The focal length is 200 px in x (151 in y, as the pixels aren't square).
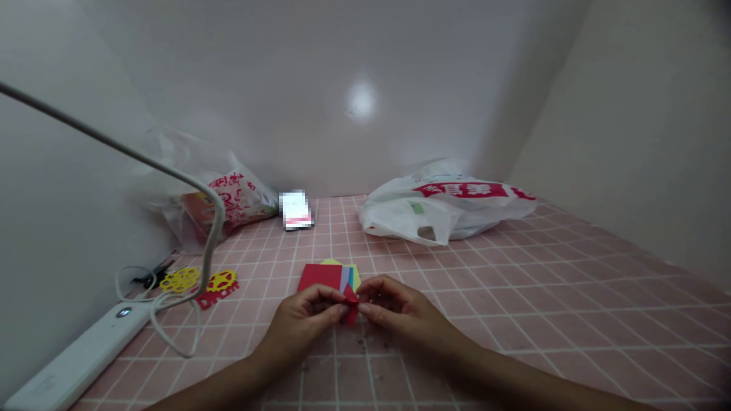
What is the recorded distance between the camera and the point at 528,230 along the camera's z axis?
488 millimetres

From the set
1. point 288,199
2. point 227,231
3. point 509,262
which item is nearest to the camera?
point 509,262

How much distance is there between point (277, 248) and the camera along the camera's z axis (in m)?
0.413

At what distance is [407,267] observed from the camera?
1.243ft

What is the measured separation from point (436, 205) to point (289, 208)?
0.356m

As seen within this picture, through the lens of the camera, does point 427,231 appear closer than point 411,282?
No

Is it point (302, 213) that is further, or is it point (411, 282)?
point (302, 213)

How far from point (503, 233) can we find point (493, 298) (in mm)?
209

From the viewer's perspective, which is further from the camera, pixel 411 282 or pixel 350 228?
pixel 350 228

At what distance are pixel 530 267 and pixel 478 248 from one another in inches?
3.01

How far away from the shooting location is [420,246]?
432mm

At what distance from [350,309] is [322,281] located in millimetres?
105

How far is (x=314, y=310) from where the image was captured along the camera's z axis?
0.246m

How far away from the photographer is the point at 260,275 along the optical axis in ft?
1.124

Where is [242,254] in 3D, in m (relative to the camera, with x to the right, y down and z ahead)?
(-0.281, 0.149, 0.396)

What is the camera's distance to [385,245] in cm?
43.1

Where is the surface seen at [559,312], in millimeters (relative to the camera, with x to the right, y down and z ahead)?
(257, 194, 317)

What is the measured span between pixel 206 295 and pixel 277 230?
232 millimetres

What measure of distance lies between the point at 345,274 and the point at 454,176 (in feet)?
1.508

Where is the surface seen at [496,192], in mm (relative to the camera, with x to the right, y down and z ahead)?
(221, -29, 398)

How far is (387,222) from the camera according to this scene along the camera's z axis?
0.367 metres

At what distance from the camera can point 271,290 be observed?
31.5 centimetres

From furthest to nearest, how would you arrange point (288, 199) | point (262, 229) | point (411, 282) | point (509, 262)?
point (288, 199), point (262, 229), point (509, 262), point (411, 282)
